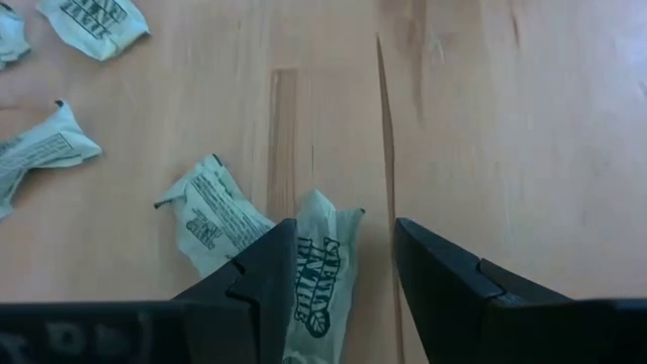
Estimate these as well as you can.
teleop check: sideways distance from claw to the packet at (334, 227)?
left: 0.006 m
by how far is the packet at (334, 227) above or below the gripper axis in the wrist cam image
up: 0.004 m
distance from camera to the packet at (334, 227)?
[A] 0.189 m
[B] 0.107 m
B
